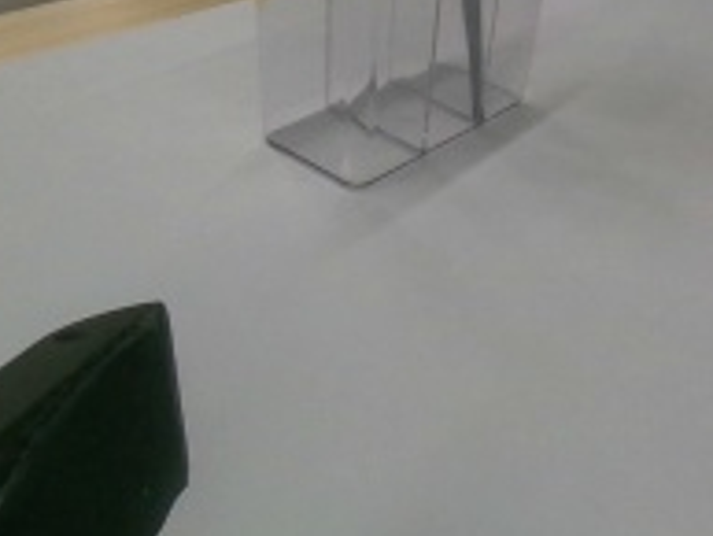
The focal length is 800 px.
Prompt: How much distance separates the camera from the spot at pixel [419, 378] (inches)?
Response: 10.0

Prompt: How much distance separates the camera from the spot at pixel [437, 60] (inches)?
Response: 13.1

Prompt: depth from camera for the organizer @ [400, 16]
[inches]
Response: 12.0

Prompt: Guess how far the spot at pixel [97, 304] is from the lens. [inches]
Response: 10.9

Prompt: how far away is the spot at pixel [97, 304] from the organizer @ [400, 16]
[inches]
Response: 5.8

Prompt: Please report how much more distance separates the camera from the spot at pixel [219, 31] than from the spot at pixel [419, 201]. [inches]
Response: 4.5

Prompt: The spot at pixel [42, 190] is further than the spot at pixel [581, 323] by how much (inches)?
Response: 2.1

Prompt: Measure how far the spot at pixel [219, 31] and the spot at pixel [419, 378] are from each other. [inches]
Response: 10.5

